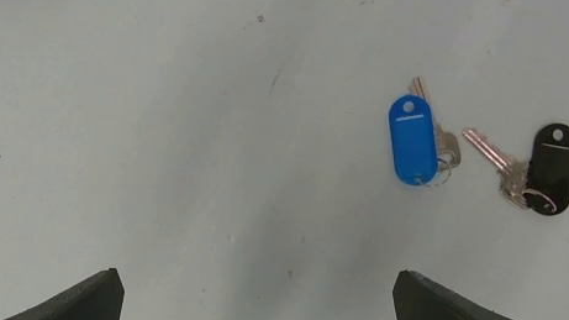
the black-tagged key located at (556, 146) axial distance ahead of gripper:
11 centimeters
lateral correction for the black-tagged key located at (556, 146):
Right
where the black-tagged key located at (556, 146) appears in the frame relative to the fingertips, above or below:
Above
